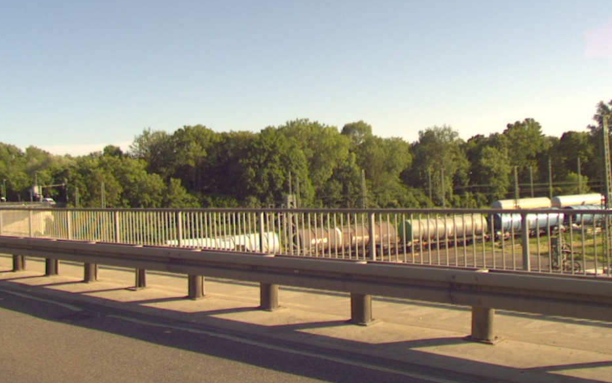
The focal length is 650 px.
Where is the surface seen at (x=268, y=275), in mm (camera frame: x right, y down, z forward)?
(-423, 907, 7233)

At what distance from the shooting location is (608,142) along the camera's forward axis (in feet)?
192

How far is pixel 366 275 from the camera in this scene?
657 centimetres

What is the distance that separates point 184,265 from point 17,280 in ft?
14.5

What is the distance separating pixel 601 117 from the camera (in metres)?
58.6

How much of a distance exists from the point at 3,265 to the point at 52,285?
11.9ft

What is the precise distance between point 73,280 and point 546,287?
25.1 ft

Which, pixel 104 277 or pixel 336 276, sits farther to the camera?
pixel 104 277

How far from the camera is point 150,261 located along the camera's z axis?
8.66m

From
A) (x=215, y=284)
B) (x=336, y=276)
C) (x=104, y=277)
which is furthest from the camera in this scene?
(x=104, y=277)

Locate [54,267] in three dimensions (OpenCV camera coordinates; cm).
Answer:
(-438, 129, 1117)

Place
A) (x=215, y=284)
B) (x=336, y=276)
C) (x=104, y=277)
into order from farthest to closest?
(x=104, y=277)
(x=215, y=284)
(x=336, y=276)

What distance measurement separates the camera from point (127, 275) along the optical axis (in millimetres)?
10758

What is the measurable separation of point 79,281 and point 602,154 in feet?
188

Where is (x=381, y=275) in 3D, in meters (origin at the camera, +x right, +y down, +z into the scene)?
(0.72, 0.79, 6.38)

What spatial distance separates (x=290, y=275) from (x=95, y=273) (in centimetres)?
455

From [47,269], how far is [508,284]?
30.2 feet

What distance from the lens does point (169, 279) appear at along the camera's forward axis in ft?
33.4

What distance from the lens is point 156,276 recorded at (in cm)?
1051

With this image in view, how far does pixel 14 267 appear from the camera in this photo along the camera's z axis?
39.3ft

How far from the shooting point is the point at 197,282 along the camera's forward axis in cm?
965
